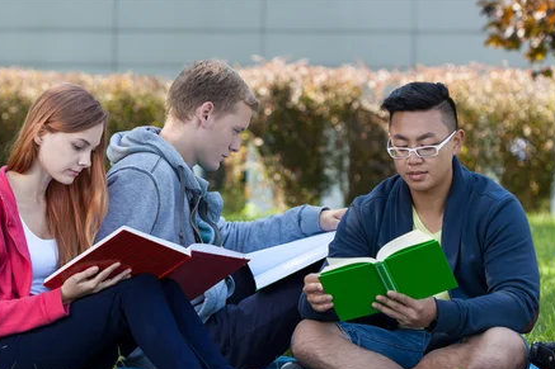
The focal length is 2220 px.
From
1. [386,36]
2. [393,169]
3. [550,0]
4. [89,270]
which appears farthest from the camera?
[386,36]

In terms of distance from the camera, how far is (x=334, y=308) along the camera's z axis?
26.2 ft

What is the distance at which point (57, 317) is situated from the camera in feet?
25.0

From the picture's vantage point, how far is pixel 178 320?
788 cm

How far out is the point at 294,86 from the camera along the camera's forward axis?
23.4 meters

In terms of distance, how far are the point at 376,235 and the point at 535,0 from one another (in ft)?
37.2

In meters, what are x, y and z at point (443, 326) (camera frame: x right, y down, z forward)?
(0.59, 0.51, 7.90)

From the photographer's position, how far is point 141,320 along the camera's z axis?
7.52 m

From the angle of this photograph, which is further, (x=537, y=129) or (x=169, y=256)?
(x=537, y=129)

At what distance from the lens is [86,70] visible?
45.7m

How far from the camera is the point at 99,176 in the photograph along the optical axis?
27.1ft

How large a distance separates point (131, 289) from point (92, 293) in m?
0.16

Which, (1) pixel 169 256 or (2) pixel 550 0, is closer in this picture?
(1) pixel 169 256

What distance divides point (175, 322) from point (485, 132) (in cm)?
1629

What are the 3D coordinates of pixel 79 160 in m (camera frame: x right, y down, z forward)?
(-0.72, -0.09, 8.04)

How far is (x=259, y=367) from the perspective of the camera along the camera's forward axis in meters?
9.36

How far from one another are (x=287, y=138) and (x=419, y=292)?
52.7 feet

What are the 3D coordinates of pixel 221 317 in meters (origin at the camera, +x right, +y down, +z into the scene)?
(-0.23, 0.55, 9.19)

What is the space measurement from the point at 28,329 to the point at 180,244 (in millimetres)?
1231

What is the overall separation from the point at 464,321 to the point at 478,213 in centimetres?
60

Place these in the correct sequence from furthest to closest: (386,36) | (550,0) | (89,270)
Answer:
1. (386,36)
2. (550,0)
3. (89,270)

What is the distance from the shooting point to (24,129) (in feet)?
26.9

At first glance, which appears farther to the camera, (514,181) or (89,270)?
(514,181)
